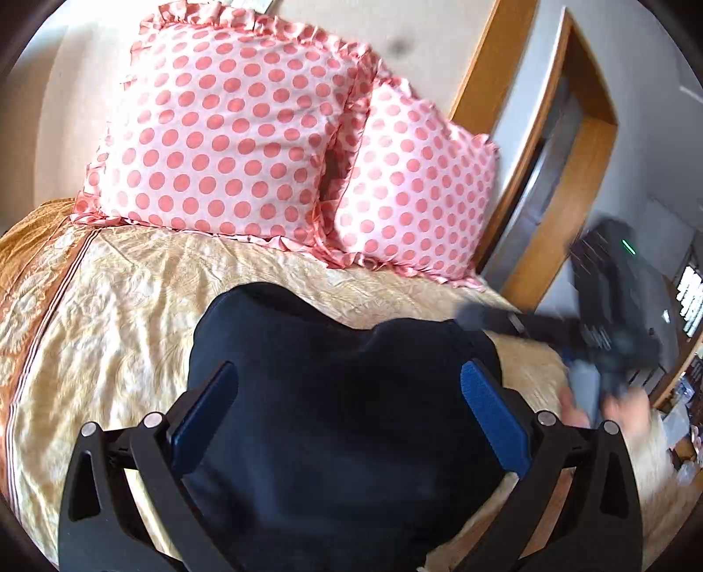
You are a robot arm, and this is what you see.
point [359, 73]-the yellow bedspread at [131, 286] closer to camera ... yellow bedspread at [131, 286]
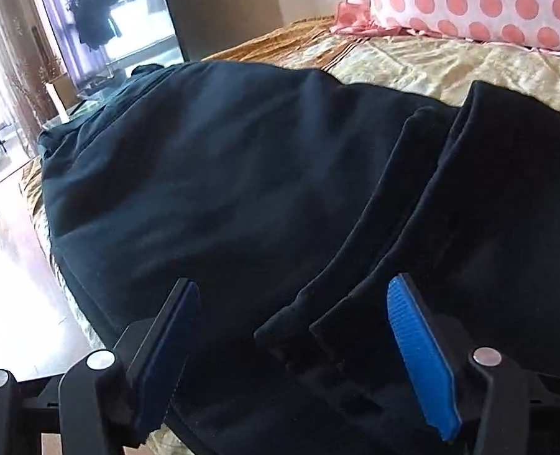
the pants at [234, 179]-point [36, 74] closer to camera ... pants at [234, 179]
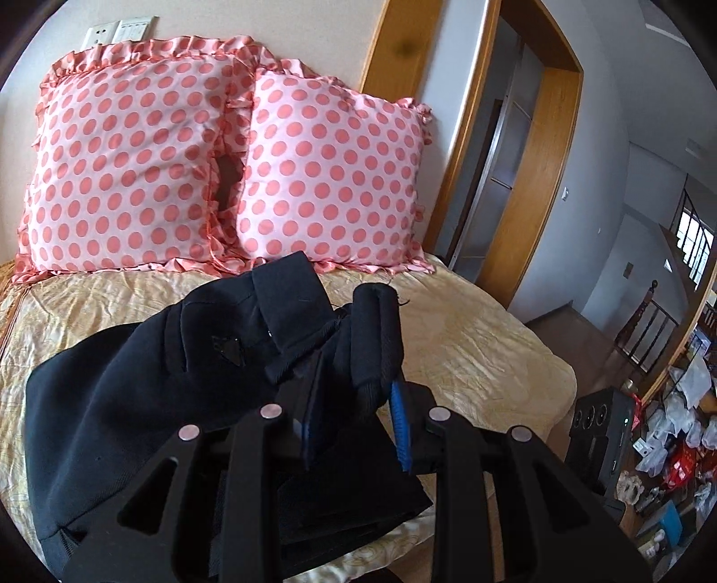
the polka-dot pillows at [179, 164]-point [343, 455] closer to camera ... point [343, 455]
